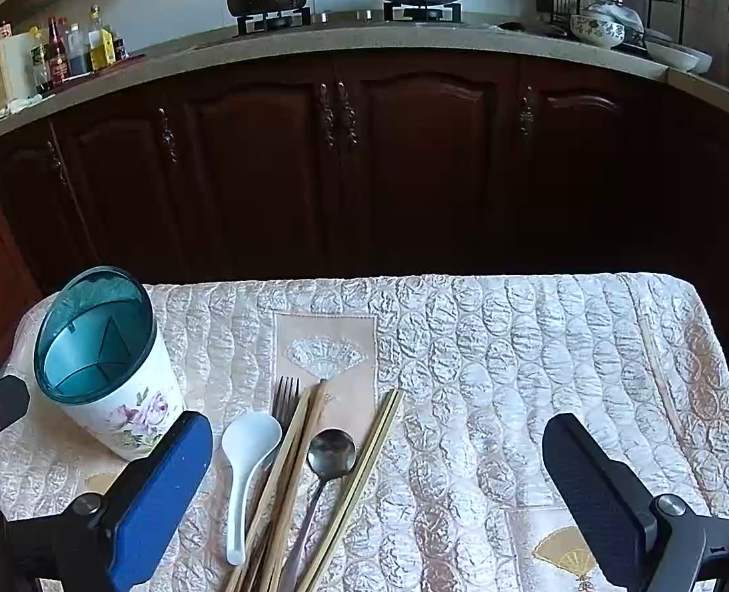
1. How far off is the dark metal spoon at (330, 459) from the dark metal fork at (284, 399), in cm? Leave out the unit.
8.2
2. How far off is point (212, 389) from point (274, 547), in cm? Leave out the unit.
17.8
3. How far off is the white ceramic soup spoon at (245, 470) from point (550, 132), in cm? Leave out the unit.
91.0
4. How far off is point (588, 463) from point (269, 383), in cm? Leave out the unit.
33.5
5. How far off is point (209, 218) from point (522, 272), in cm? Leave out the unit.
85.6
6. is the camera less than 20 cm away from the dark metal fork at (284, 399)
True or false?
false
